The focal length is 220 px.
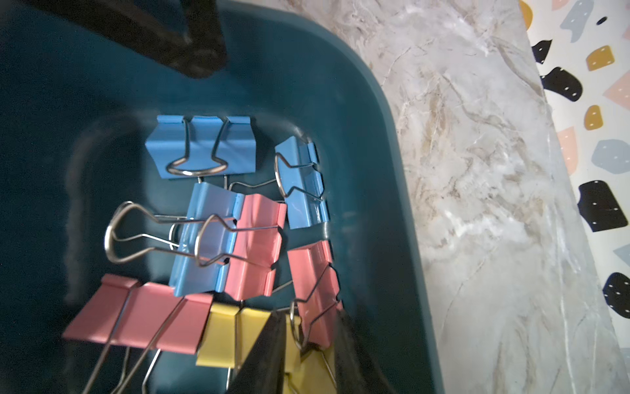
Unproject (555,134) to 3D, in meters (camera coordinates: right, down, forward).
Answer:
(0.297, -0.069, 0.267)

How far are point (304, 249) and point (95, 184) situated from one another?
0.113m

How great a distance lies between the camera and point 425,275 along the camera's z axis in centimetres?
17.5

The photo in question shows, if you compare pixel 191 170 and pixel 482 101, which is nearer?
pixel 191 170

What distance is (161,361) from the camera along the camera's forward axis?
0.367ft

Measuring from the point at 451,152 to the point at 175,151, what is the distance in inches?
8.67

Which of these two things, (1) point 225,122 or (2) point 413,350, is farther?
(1) point 225,122

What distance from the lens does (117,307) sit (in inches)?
3.89

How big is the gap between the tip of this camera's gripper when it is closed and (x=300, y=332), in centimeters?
3.9

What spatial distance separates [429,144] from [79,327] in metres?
0.247

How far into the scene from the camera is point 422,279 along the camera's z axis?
0.311 ft

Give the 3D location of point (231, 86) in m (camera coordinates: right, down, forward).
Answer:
(-0.043, -0.055, 0.120)

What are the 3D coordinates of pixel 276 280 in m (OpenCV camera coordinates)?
(-0.021, 0.049, 0.136)

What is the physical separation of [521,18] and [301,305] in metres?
0.418

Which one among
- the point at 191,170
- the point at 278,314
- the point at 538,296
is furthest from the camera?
the point at 538,296

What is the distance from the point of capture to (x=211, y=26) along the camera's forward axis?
2.69 inches

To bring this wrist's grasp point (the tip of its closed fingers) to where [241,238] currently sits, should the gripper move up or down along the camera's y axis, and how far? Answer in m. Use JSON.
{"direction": "up", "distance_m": 0.030}

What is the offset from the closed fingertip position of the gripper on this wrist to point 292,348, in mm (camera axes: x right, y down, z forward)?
(-10, 28, 26)

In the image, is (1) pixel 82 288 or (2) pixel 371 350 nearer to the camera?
(1) pixel 82 288

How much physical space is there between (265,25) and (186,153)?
6.6 centimetres

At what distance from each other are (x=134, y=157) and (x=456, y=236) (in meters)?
0.240

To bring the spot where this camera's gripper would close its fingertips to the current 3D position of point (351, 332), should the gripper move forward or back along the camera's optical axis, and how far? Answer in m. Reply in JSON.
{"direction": "back", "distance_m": 0.018}

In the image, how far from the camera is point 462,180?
20.4 cm

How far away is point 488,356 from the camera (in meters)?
0.184

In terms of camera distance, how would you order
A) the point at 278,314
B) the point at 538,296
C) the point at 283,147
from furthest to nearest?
1. the point at 538,296
2. the point at 283,147
3. the point at 278,314

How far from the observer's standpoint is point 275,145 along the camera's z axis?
0.485 ft

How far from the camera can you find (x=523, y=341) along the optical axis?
0.199 metres
